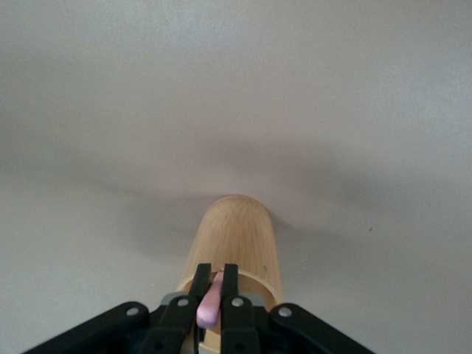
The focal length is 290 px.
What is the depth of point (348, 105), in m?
0.274
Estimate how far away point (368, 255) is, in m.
0.329
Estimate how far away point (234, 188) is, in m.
0.308
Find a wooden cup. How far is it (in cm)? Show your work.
Location: (234, 234)
Endpoints: (194, 239), (277, 257)
Size in pixels = √((277 − 194)² + (257 − 239)²) = 85 px
Actual size ≈ 7.3 cm
Distance from the camera = focal length × actual size / size in pixels = 290 × 7.3 / 85 = 24.9 cm
